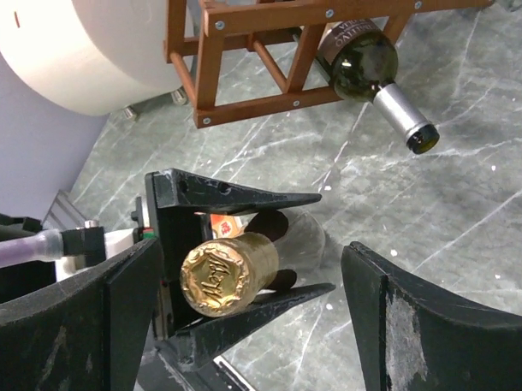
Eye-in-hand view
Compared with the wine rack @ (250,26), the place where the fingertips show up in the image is lower.
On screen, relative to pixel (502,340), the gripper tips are higher.
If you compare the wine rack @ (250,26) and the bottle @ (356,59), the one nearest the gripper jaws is the wine rack.
